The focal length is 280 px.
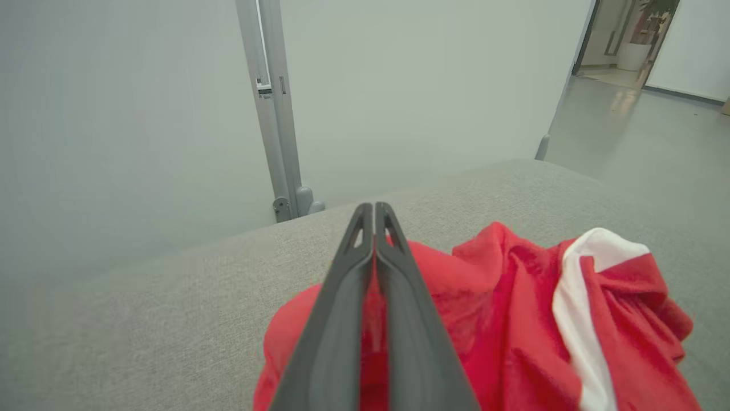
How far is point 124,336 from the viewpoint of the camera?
227 millimetres

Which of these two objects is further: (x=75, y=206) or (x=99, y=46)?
(x=75, y=206)

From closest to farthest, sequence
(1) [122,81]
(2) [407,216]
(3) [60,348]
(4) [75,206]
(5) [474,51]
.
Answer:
(3) [60,348] → (2) [407,216] → (1) [122,81] → (4) [75,206] → (5) [474,51]

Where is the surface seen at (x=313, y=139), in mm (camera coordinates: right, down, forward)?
(-117, -130, 646)

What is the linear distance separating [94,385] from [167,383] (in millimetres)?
56

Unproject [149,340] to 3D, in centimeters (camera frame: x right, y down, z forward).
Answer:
(-17.8, 12.0, 22.4)

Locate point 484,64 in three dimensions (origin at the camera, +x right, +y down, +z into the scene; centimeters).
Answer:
(33.2, -36.1, 76.3)

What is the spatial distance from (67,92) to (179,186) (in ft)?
0.722

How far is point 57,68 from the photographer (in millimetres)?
390

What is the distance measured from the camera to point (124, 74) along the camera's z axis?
432mm

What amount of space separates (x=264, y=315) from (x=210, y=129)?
420 mm

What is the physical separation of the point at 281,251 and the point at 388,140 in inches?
19.44

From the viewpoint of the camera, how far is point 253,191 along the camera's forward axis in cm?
62.7

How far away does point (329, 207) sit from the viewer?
758mm

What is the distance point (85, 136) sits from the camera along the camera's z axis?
444 millimetres

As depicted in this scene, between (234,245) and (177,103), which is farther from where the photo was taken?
(177,103)

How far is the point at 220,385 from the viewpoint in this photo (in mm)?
196

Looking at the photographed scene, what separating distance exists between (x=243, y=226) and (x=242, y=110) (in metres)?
0.268

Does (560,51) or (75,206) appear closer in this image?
(75,206)

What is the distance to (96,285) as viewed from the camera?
0.280m

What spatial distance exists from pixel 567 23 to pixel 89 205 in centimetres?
129.2

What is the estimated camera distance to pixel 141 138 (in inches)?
19.05

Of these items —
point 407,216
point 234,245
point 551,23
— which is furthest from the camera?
point 551,23
